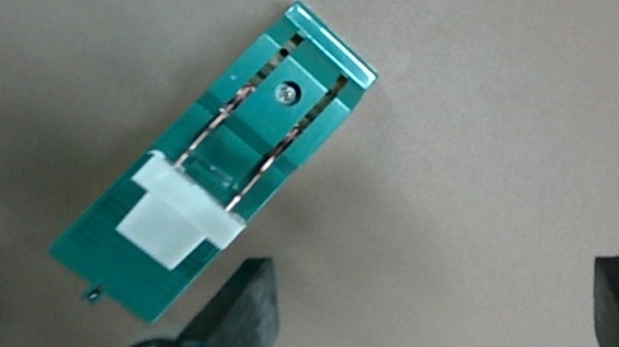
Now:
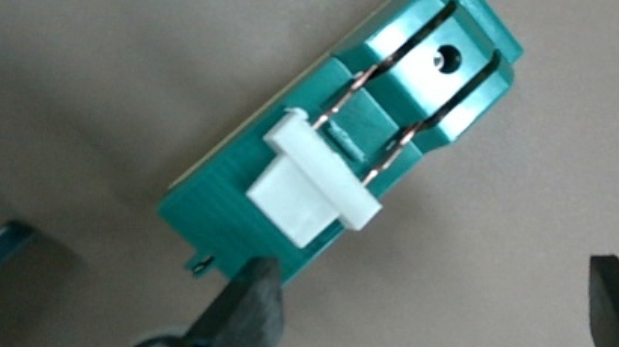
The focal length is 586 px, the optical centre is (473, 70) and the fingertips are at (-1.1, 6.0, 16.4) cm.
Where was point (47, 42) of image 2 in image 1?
out of view
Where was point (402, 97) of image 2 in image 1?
[252, 130]
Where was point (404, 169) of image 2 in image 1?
[270, 190]
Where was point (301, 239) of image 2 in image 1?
[171, 262]
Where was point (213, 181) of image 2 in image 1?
[94, 221]
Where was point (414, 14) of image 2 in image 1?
[254, 58]
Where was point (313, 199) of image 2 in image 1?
[179, 227]
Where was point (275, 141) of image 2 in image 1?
[139, 181]
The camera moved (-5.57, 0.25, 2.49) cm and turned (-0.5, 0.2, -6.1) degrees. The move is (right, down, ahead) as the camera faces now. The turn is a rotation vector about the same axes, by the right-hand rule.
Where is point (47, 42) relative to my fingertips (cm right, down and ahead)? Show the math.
Match in image 1: out of view, so can't triangulate
Depth ~ 17.7 cm
Right of the camera = (x - centre x) * depth / focal length = (47 - 473) * 17.7 / 586 = -12.9 cm
Down from the camera = (y - centre y) * depth / focal length = (42 - 70) * 17.7 / 586 = -0.8 cm
From the fingertips = (right, down, depth) - fingertips = (-12.9, -0.8, 17.7) - (-1.1, 6.0, 16.4) = (-11.8, -6.8, 1.3) cm
If I closed now, would that point be between the fingertips? no
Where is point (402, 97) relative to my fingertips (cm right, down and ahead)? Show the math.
Match in image 1: (252, 130)
Lens distortion: small
Corrected for the turn = (252, 130) rotated by (0.5, -0.2, 6.1) degrees = (245, 101)
Shift in x = 245 - 402 = -157 px
Pixels from centre = 245 - 473 = -228 px
Depth = (focal length * move right - pixels from centre * move ahead) / shift = (586 * (-5.57) - (-228) * 2.49) / (-157) = (-3264.02 - (-567.72)) / (-157) = -2696.3 / (-157) = 17.2 cm
Right of the camera = (x - centre x) * depth / focal length = (402 - 473) * 17.2 / 586 = -2.1 cm
Down from the camera = (y - centre y) * depth / focal length = (97 - 70) * 17.2 / 586 = 0.8 cm
From the fingertips = (right, down, depth) - fingertips = (-2.1, 0.8, 17.2) - (-1.1, 6.0, 16.4) = (-1.0, -5.2, 0.8) cm
If I closed now, would that point be between the fingertips? no
